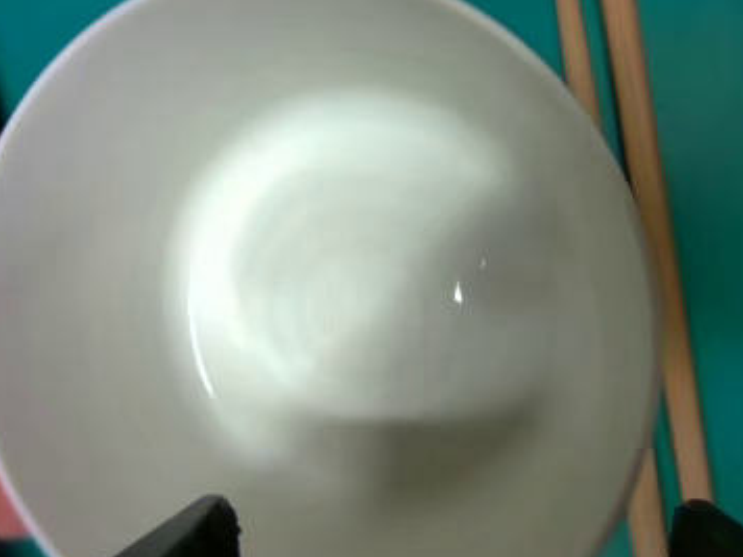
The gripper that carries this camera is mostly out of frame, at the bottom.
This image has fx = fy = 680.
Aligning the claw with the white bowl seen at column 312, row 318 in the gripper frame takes 1.2 inches left and 0.0 inches up.
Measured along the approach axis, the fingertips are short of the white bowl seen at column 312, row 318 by 2.5 inches.
